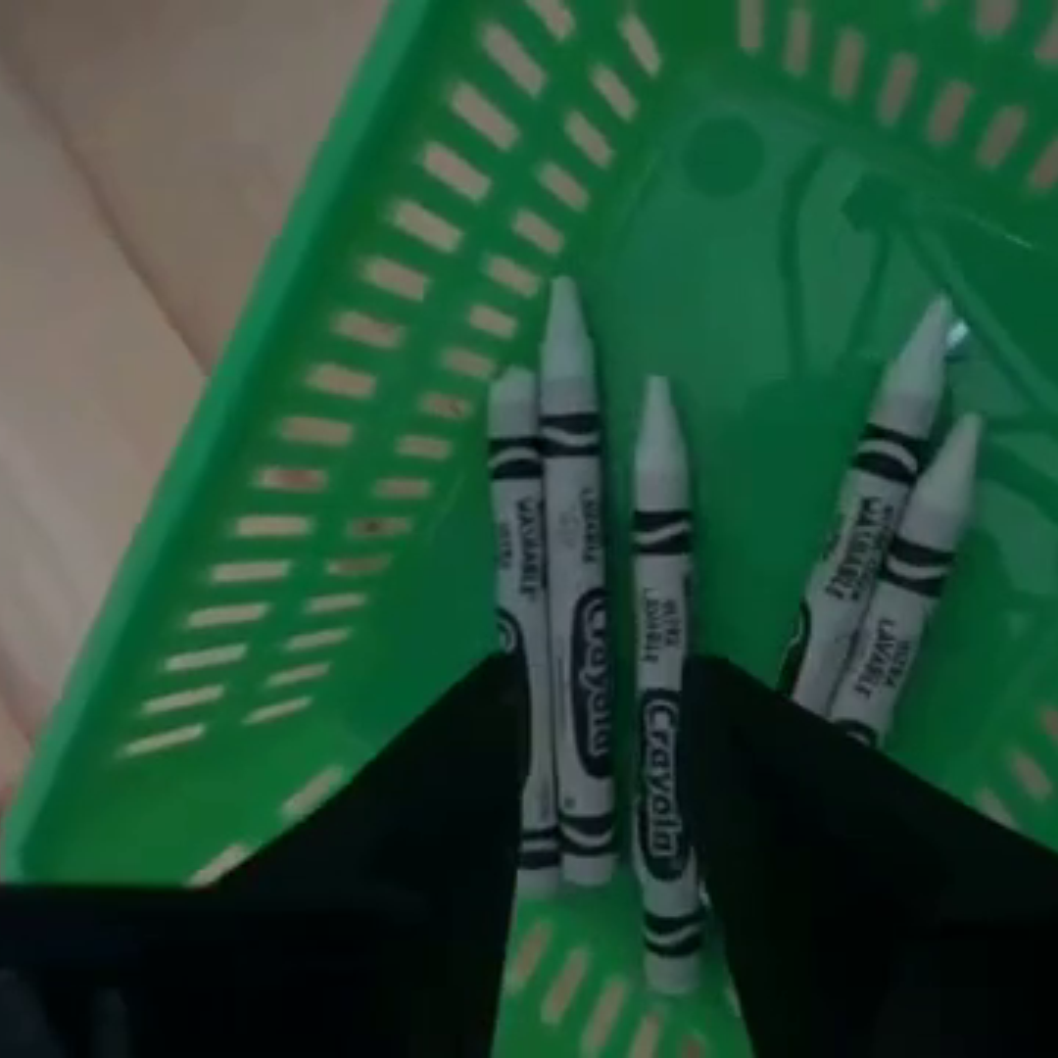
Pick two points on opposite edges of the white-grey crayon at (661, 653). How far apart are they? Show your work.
Real span ≈ 9.2 cm
Edge pixels: (653, 377), (671, 991)
Apparent span = sqrt((671 - 653)^2 + (991 - 377)^2) = 614 px
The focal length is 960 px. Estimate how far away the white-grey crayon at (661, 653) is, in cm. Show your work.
Depth = focal length * real span / apparent span = 960 * 9.2 / 614 = 14.4 cm
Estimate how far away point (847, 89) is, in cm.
13.2
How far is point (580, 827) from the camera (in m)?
0.144
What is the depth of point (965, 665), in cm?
13.6
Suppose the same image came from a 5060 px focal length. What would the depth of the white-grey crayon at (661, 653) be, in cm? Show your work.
Depth = focal length * real span / apparent span = 5060 * 9.2 / 614 = 75.8 cm
